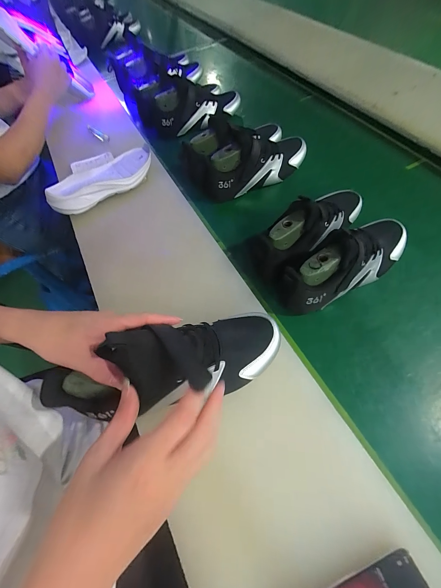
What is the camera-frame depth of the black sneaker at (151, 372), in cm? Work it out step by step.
Opposite edges: (24, 381), (279, 330)
Actual size across the line of sight: about 30.0 cm
Size in pixels = sqrt((279 - 24)^2 + (381 - 330)^2) = 260 px
Focal length: about 250 px
Depth = focal length * actual size / size in pixels = 250 * 30.0 / 260 = 28.8 cm
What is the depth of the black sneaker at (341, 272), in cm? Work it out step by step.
Opposite edges: (277, 297), (405, 229)
Actual size across the line of sight: about 24.2 cm
Size in pixels = sqrt((405 - 277)^2 + (297 - 229)^2) = 145 px
Depth = focal length * actual size / size in pixels = 250 * 24.2 / 145 = 41.7 cm
